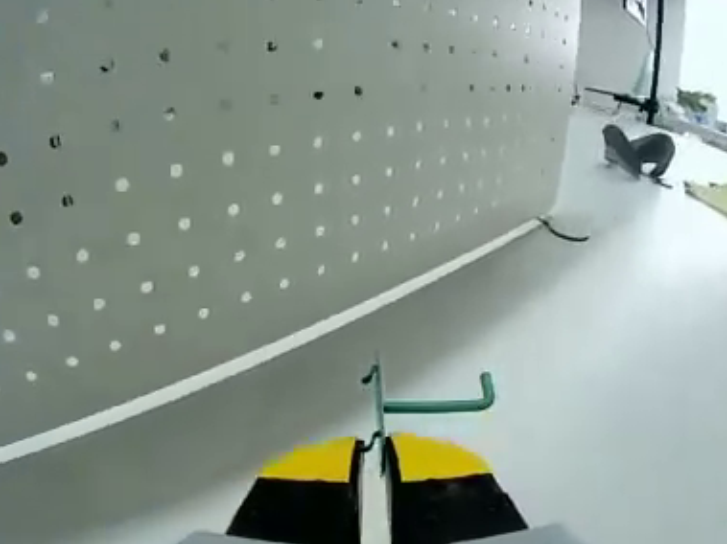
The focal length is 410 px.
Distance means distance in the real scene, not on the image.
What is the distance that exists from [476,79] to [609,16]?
5344mm

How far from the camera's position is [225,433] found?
0.195 metres

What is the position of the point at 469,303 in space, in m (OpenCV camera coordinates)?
(0.080, 0.025, 0.302)

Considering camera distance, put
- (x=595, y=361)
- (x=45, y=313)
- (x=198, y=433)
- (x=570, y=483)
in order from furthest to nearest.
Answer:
(x=595, y=361), (x=198, y=433), (x=570, y=483), (x=45, y=313)

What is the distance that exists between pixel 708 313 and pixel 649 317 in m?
0.084

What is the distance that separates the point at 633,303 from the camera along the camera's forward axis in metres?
0.298

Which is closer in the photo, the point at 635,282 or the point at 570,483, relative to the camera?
the point at 570,483

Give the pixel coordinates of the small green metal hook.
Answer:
[426, 407]

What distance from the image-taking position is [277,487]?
0.076 meters

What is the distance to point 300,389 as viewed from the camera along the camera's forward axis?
0.741ft

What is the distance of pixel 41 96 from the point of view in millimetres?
109

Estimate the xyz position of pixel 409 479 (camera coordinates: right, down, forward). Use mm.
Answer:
(10, 45, 79)

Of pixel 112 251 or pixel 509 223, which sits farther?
pixel 509 223

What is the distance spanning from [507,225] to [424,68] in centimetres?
20.1

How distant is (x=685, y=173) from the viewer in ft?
2.340

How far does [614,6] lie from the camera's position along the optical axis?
136.76 inches

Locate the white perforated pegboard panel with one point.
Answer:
(185, 104)

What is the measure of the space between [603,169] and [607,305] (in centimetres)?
49.5

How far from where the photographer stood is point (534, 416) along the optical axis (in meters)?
0.208

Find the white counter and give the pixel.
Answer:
(664, 353)
